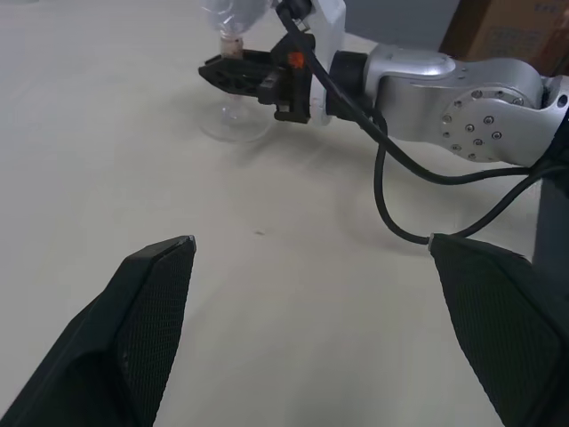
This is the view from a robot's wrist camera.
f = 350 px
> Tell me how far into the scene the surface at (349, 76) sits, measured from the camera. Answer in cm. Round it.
~25 cm
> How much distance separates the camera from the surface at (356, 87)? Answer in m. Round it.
~0.25 m
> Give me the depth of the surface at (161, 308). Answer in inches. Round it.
~3 in
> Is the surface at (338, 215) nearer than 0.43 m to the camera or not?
Yes
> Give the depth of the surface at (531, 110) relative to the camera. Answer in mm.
~215 mm
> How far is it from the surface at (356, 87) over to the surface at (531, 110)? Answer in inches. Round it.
~4 in
